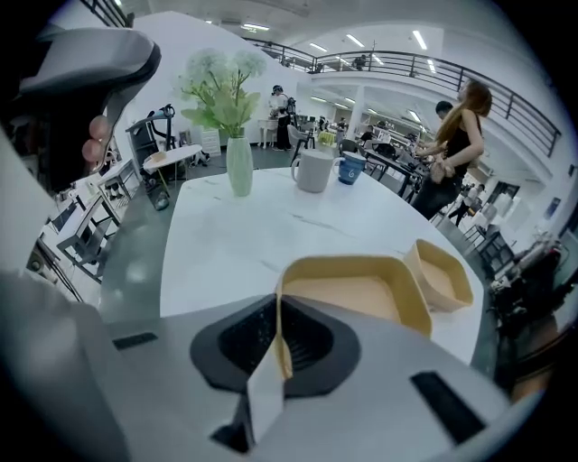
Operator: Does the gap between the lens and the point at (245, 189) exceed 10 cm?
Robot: yes
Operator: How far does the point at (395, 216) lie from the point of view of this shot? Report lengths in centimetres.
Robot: 31.7 cm
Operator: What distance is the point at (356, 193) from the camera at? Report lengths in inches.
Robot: 14.8 in
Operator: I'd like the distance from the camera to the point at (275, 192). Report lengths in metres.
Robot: 0.330 m
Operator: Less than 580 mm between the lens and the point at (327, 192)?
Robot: yes
